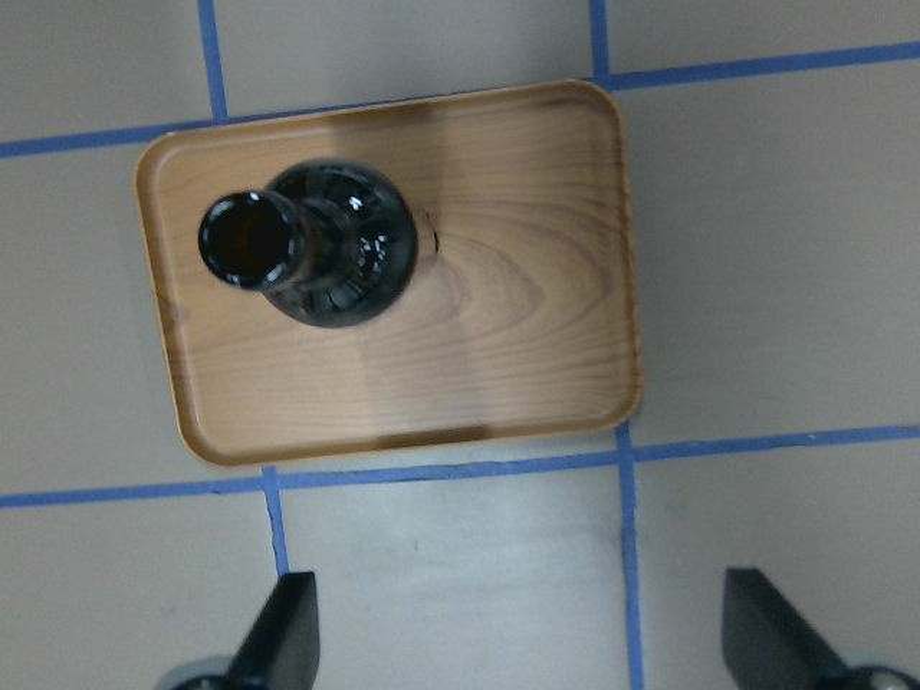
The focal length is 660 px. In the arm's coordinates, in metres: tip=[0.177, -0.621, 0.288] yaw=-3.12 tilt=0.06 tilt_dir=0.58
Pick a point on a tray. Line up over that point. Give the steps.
Tray: pixel (509, 341)
Going straight down, the gripper lands at: (504, 375)
Error right in the image ≈ 0.003 m
Error up in the image ≈ 0.023 m
Image right, in the arm's axes = (cos(yaw), sin(yaw)) = (cos(-3.12), sin(-3.12)) = (-1.000, -0.022)
Image up, in the arm's axes = (-sin(yaw), cos(yaw)) = (0.022, -1.000)
Move = error right × image right + error up × image up = 0.003 × (-1.000, -0.022) + 0.023 × (0.022, -1.000) = (-0.002, -0.023) m
Target = tip + move = (0.177, -0.621) + (-0.002, -0.023) = (0.175, -0.644) m
Length of the move = √((-0.002)² + (-0.023)²) = 0.023 m
Lined up before the move (within 0.02 m)? 0.023 ≥ 0.02, so no
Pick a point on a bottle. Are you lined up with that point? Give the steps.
Bottle: pixel (331, 243)
Going straight down, the gripper lands at: (504, 375)
Error right in the image ≈ -0.060 m
Error up in the image ≈ 0.084 m
Image right, in the arm's axes = (cos(yaw), sin(yaw)) = (cos(-3.12), sin(-3.12)) = (-1.000, -0.022)
Image up, in the arm's axes = (-sin(yaw), cos(yaw)) = (0.022, -1.000)
Move = error right × image right + error up × image up = -0.060 × (-1.000, -0.022) + 0.084 × (0.022, -1.000) = (0.062, -0.083) m
Target = tip + move = (0.177, -0.621) + (0.062, -0.083) = (0.239, -0.704) m
Length of the move = √(0.062² + (-0.083)²) = 0.104 m
Lined up (within 0.02 m)? 0.104 ≥ 0.02, so no
